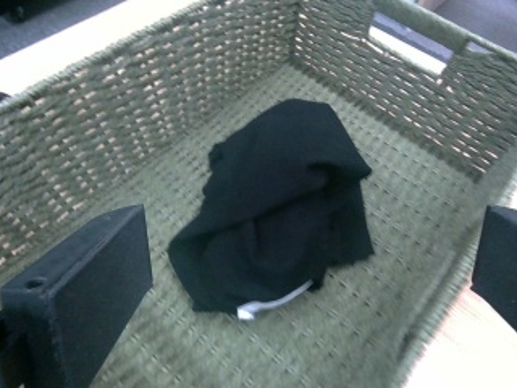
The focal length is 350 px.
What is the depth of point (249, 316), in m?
0.243
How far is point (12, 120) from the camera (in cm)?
21.2
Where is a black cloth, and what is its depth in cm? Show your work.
Pixel: (277, 228)
Opposite edges: (176, 271), (360, 156)
Size in the image = sqrt((360 - 176)^2 + (271 - 156)^2) = 217 px
Actual size ≈ 15.8 cm
Distance = focal length * actual size / size in the image = 350 * 15.8 / 217 = 25.5 cm
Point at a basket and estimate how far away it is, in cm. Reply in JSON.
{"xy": [91, 144], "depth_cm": 26.9}
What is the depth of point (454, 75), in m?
0.306
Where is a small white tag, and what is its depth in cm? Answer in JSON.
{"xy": [254, 306], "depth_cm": 23.9}
